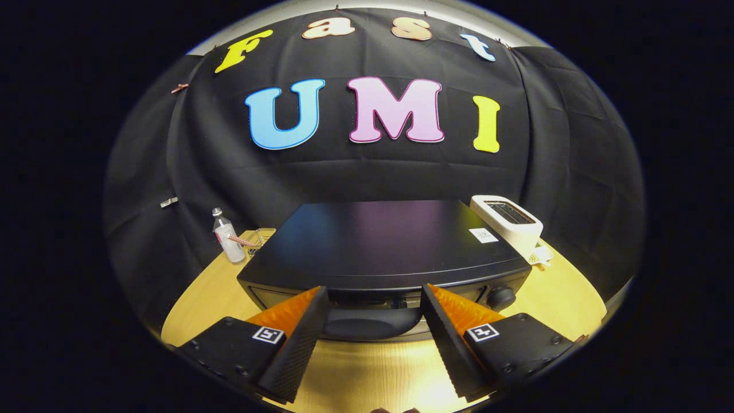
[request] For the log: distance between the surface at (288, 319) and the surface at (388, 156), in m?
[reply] 0.646
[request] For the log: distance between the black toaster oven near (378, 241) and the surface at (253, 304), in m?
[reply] 0.328
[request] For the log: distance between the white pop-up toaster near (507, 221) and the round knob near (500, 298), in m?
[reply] 0.234
